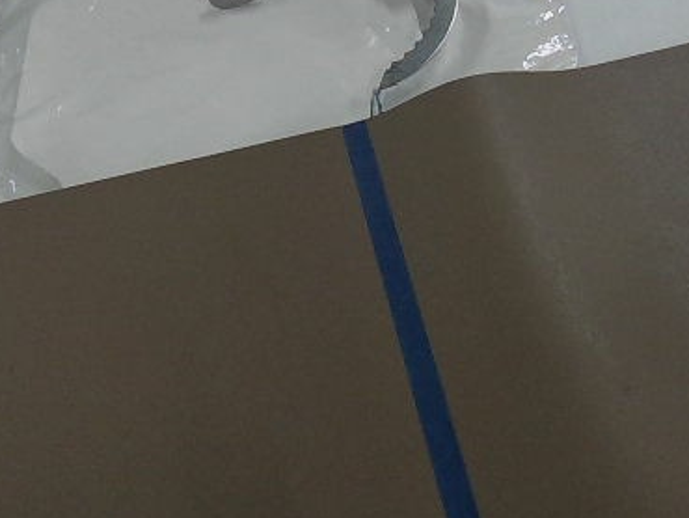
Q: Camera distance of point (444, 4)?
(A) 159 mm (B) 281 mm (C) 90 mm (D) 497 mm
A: (D)
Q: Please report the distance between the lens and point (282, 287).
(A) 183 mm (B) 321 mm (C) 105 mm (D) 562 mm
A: (B)
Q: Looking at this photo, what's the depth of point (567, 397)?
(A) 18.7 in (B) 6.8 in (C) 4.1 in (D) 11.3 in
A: (D)
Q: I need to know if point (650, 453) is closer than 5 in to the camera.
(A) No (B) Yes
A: (A)
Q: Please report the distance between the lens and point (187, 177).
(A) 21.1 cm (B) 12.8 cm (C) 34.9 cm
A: (C)
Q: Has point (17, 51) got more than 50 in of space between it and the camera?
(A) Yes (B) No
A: (B)
